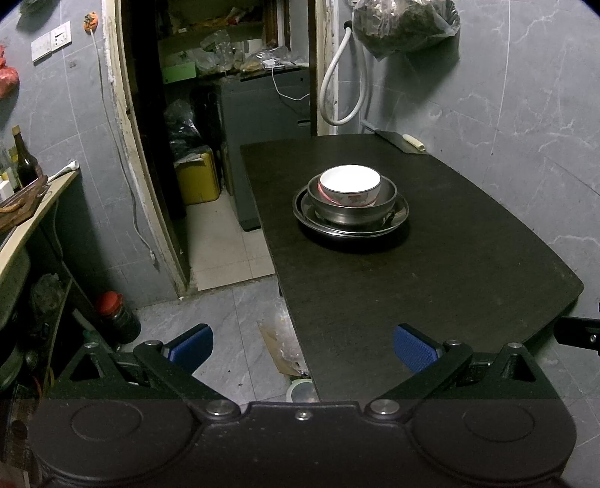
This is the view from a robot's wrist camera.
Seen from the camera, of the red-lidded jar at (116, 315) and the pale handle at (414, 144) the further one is the red-lidded jar.
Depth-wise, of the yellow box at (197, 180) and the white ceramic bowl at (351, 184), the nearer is the white ceramic bowl.
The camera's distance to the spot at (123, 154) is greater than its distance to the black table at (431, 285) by 47.5 cm.
